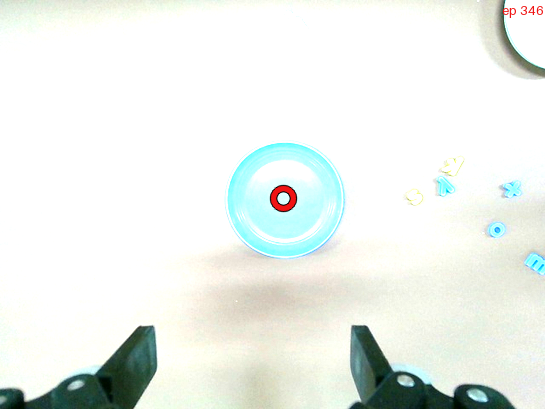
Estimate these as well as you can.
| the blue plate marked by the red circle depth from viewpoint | 0.568 m |
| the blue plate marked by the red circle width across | 0.197 m |
